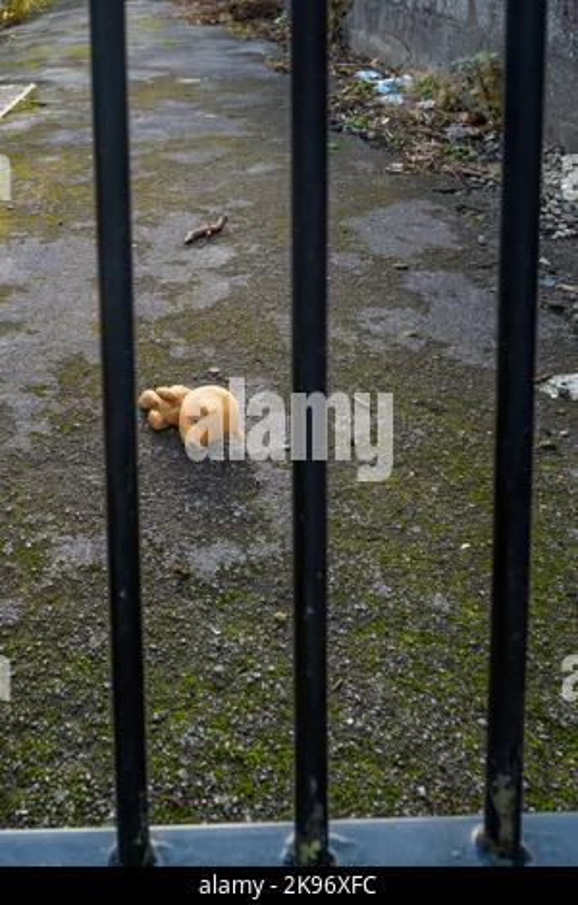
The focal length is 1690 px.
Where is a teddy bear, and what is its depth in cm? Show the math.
Pixel: (193, 414)
Endpoints: (139, 401), (239, 426)
Size in the image = sqrt((239 - 139)^2 + (426 - 401)^2) = 103 px
Real size ≈ 20.0 cm
Depth = focal length * real size / size in the image = 1690 * 20.0 / 103 = 328.2 cm
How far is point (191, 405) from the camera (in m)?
3.275
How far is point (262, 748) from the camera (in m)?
2.498
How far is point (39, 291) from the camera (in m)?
4.219
